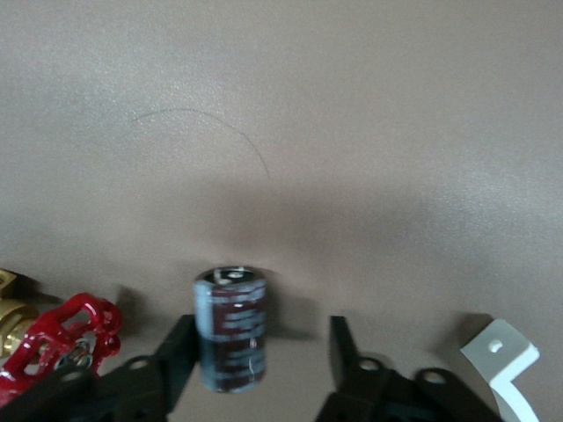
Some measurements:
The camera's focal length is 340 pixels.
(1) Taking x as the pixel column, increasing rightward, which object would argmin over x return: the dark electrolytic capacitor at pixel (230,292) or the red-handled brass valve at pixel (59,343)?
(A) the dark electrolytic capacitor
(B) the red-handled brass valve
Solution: B
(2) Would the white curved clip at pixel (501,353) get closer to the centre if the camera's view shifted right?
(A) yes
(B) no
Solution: A
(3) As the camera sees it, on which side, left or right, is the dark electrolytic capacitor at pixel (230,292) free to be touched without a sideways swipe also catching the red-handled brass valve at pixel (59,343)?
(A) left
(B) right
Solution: B
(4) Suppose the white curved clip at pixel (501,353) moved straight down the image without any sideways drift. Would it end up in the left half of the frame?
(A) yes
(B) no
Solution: B
